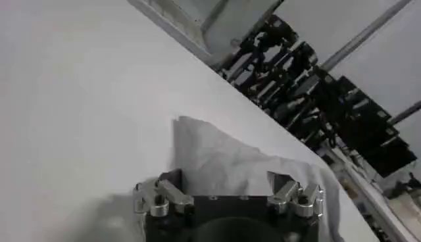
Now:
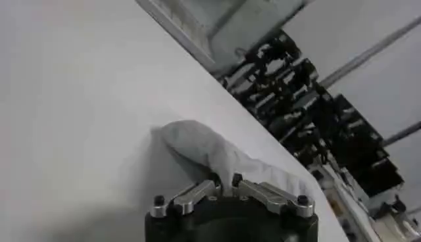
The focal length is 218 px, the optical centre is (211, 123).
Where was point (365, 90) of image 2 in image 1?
[368, 69]
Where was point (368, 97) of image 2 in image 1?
[372, 76]
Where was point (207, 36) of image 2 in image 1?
[201, 30]
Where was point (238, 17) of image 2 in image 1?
[230, 7]
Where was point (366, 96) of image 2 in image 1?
[370, 75]
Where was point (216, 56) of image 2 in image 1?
[212, 49]
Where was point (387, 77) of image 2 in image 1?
[389, 54]
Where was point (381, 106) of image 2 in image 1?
[386, 83]
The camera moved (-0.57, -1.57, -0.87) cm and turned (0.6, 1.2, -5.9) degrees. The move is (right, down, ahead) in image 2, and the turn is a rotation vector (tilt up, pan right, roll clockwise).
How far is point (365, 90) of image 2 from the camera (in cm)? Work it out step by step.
Same point in image 1: (368, 69)
Lens distortion: small
Corrected for the turn = (368, 69) rotated by (-0.6, -1.2, 5.9) degrees = (365, 88)
Shift in y = 88 - 90 = -2 px, too small to triangulate
Depth ≈ 197.4 cm
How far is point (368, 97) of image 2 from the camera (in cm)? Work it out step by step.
Same point in image 1: (372, 76)
Lens distortion: small
Corrected for the turn = (372, 76) rotated by (-0.6, -1.2, 5.9) degrees = (369, 95)
Shift in y = 95 - 97 = -2 px, too small to triangulate
Depth ≈ 203.8 cm
